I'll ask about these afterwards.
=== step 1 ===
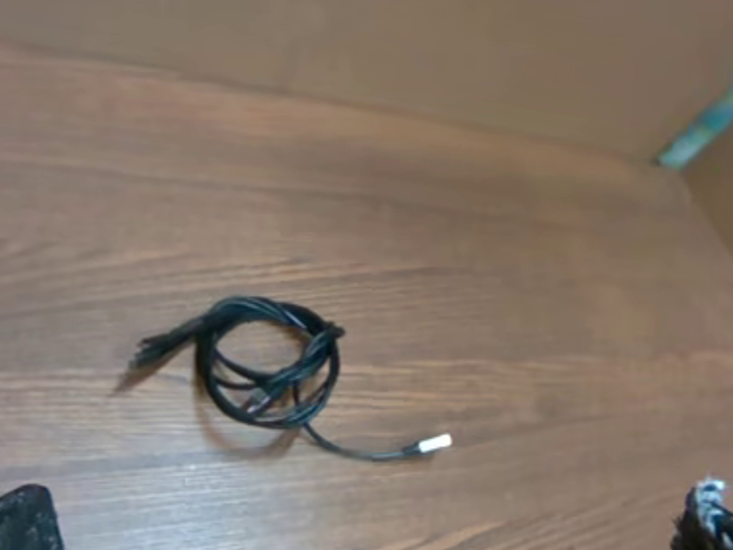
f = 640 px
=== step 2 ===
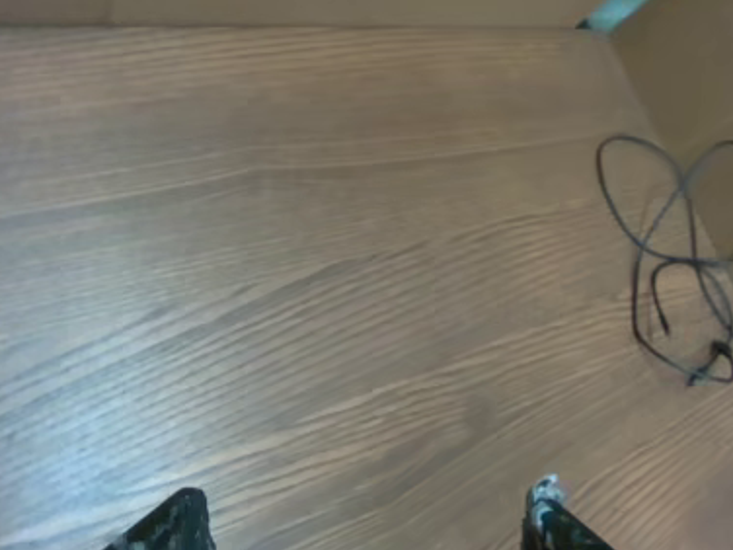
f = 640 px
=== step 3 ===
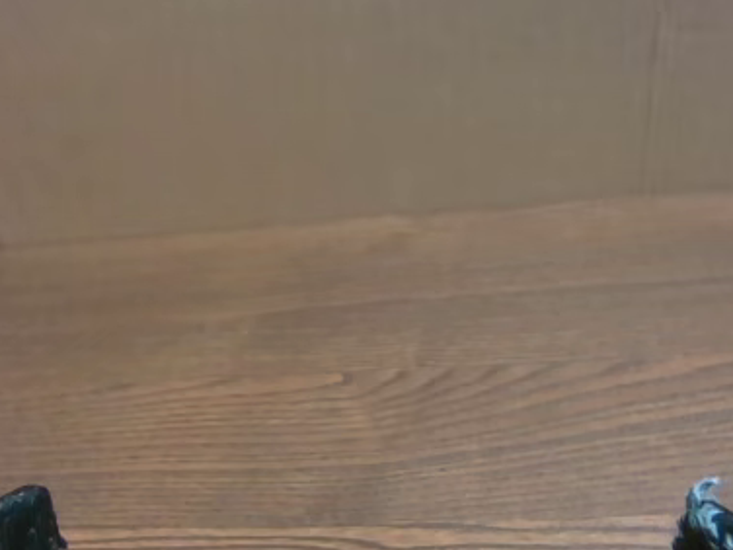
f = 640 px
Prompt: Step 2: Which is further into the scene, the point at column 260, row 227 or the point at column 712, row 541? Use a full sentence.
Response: Between the point at column 712, row 541 and the point at column 260, row 227, the one that lies farther from the camera is the point at column 712, row 541.

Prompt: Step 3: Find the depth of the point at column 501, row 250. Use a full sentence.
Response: The photo places the point at column 501, row 250 at a depth of 20.9 inches.

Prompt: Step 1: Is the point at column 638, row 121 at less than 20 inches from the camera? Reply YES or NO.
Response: NO

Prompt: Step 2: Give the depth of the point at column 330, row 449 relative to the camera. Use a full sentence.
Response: The point at column 330, row 449 sits 20.2 inches from the camera.

